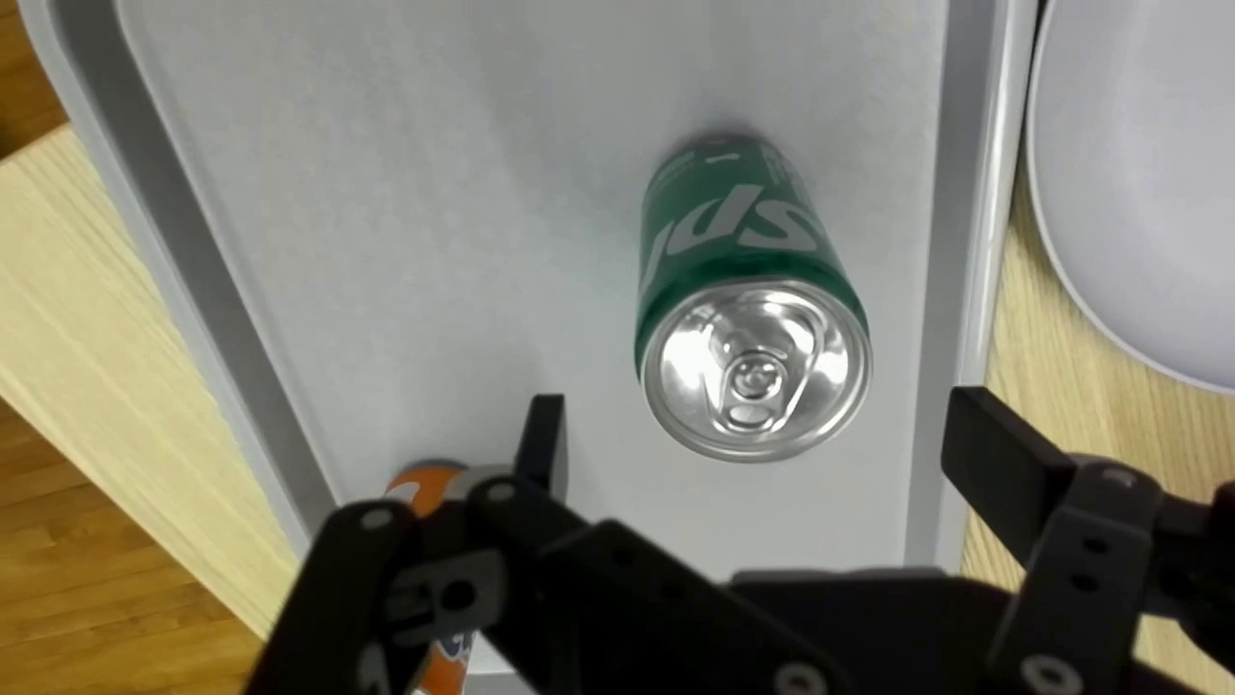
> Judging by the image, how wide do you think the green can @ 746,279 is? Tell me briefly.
The breadth of the green can @ 746,279 is about 5.4 centimetres.
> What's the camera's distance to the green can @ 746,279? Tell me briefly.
The camera depth at the green can @ 746,279 is 15.3 centimetres.
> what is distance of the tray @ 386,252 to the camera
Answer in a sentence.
The z-distance from the camera to the tray @ 386,252 is 26.7 centimetres.
